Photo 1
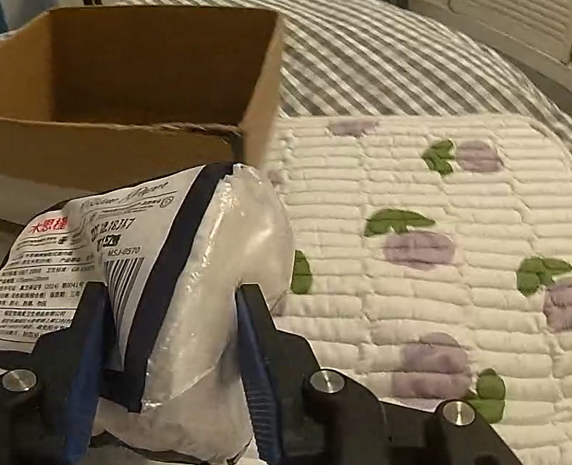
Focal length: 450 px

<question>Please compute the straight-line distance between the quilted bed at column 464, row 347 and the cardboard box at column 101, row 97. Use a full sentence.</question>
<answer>The vector from the quilted bed at column 464, row 347 to the cardboard box at column 101, row 97 has a length of 14.5in.</answer>
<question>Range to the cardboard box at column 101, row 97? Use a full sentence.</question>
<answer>As far as I can tell, the cardboard box at column 101, row 97 is 15.2in from the camera.</answer>
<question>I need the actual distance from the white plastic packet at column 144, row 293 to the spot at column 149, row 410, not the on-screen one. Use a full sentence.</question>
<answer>The distance separating the white plastic packet at column 144, row 293 and the spot at column 149, row 410 is roughly 1.1in.</answer>
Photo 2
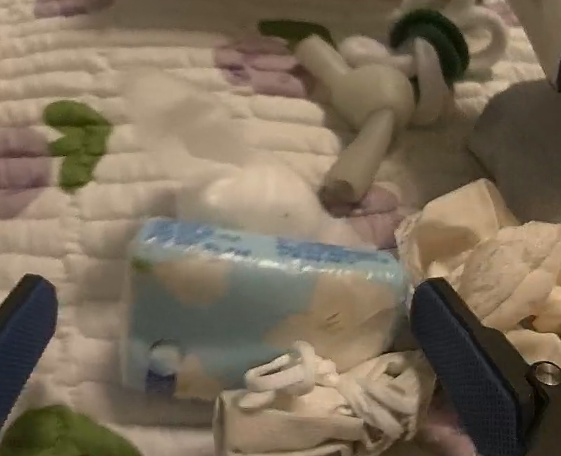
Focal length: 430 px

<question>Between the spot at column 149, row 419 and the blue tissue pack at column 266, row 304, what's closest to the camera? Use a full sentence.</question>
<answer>The spot at column 149, row 419 and the blue tissue pack at column 266, row 304 differ in depth, and the closer of them is the blue tissue pack at column 266, row 304.</answer>
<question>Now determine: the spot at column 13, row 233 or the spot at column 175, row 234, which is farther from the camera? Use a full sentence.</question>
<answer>Ranking the spot at column 13, row 233 and the spot at column 175, row 234 by depth, the farther comes out as the spot at column 13, row 233.</answer>
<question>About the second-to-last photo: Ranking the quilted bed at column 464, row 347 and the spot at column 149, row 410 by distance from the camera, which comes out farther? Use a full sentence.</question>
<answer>Of the quilted bed at column 464, row 347 and the spot at column 149, row 410, the more distant from the viewpoint is the quilted bed at column 464, row 347.</answer>
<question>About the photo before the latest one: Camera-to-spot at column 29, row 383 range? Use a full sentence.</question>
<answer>The distance from the camera to the spot at column 29, row 383 is 2.6in.</answer>
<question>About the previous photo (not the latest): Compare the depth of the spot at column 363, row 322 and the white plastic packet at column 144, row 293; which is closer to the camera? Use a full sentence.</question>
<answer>For the spot at column 363, row 322 versus the white plastic packet at column 144, row 293, closer to the camera is the white plastic packet at column 144, row 293.</answer>
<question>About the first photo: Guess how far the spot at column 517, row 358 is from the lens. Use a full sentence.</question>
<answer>The z-distance from the camera to the spot at column 517, row 358 is 9.1in.</answer>
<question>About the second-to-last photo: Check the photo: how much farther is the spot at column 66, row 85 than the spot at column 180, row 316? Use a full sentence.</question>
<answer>The spot at column 66, row 85 sits deeper in the scene than the spot at column 180, row 316, by 11.0in.</answer>
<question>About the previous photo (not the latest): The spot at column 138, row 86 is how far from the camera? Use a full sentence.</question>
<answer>Along the camera's viewing axis, the spot at column 138, row 86 is 14.9in out.</answer>
